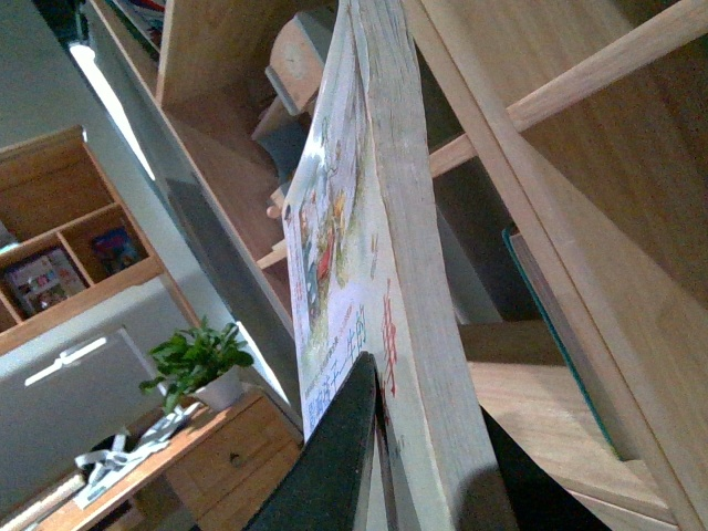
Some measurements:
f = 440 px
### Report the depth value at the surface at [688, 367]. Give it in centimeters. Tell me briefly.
Somewhere near 32 centimeters.

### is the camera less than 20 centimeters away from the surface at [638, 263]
no

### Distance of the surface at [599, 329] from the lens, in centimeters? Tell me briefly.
About 30 centimeters.

